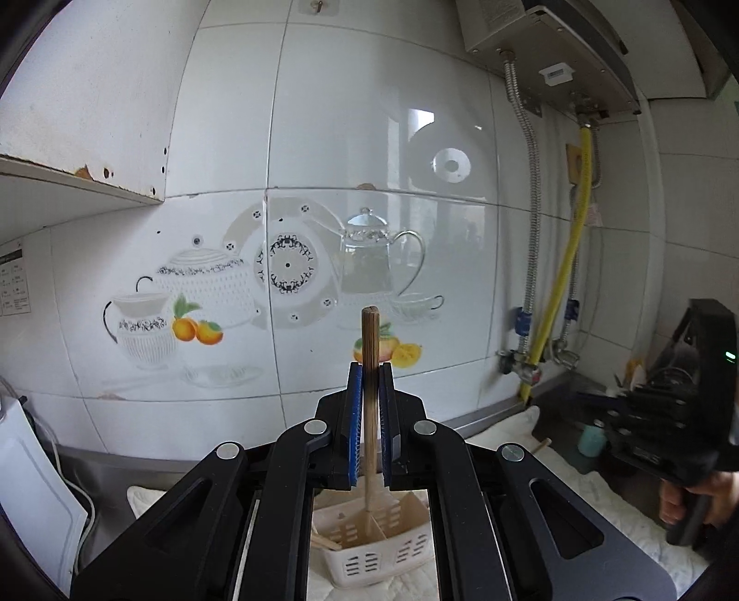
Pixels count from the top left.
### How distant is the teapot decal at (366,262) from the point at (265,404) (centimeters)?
22.5 cm

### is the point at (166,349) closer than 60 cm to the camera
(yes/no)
Yes

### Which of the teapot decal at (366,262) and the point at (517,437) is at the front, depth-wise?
The teapot decal at (366,262)

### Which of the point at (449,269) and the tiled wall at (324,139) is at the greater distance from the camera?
The point at (449,269)

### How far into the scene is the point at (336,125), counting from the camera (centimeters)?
29.2 cm

